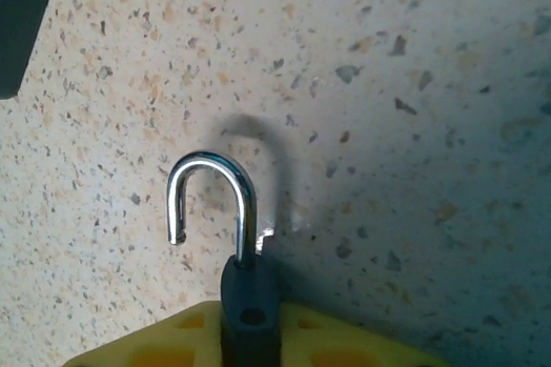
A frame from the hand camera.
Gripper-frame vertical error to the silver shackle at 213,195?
It's 2.3 cm up.

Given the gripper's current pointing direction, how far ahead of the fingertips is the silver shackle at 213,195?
Around 1.9 cm to go.

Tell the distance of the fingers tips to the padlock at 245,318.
The gap is 1.7 cm.

